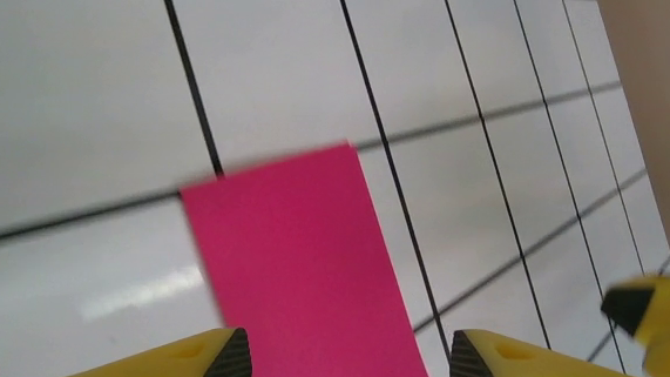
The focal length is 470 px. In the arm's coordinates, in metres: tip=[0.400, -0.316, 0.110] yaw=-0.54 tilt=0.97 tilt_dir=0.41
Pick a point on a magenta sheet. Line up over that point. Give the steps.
Magenta sheet: at (288, 230)
Going straight down, the gripper lands at: (172, 334)
Offset right in the picture ≈ 0.046 m
Offset up in the picture ≈ 0.043 m
Picture right, in the arm's axes = (cos(yaw), sin(yaw)) = (cos(-0.54), sin(-0.54)) = (0.858, -0.514)
Picture up, in the arm's axes = (-sin(yaw), cos(yaw)) = (0.514, 0.858)
Move = offset right × picture right + offset up × picture up = 0.046 × (0.858, -0.514) + 0.043 × (0.514, 0.858) = (0.062, 0.013) m
Target = tip + move = (0.400, -0.316) + (0.062, 0.013) = (0.462, -0.303) m
Length of the move = √(0.062² + 0.013²) = 0.063 m
Lined up before the move (within 0.02 m)? 0.063 ≥ 0.02, so no
